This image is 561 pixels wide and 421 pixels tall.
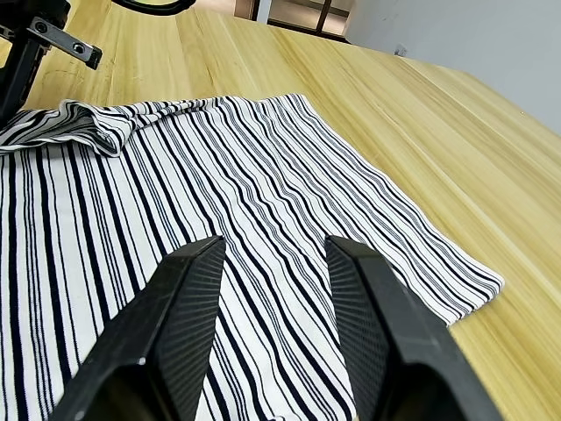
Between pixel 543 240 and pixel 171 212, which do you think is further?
pixel 543 240

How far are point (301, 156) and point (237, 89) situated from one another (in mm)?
154

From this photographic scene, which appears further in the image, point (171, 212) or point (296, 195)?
point (296, 195)

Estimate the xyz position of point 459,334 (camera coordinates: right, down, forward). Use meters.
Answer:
(0.130, 0.078, 0.192)

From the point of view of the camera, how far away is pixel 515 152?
1.586ft

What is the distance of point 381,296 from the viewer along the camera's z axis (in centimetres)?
6.2

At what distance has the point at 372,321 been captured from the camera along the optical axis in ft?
0.197

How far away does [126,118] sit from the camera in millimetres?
259

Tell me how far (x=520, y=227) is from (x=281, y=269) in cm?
31.3

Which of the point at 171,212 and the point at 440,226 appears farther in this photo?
the point at 440,226

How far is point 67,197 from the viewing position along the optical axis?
7.40 inches

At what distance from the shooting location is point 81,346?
13.2cm

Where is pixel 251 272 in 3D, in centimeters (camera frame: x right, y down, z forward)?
(-2.0, 3.3, 18.6)

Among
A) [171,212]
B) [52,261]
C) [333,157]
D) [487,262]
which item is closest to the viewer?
[52,261]

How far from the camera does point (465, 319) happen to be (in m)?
0.202

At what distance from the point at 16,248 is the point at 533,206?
0.547 metres

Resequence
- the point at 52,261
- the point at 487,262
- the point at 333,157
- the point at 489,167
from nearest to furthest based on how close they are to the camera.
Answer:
the point at 52,261, the point at 487,262, the point at 333,157, the point at 489,167

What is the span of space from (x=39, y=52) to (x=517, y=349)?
16.67 inches

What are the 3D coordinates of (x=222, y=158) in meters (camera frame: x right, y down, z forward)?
(-0.057, -0.067, 0.264)

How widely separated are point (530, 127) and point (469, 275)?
2.139 feet

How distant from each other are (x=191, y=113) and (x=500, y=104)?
2.660 ft

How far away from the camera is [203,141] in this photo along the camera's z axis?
0.898 feet

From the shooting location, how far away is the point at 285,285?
0.184 meters
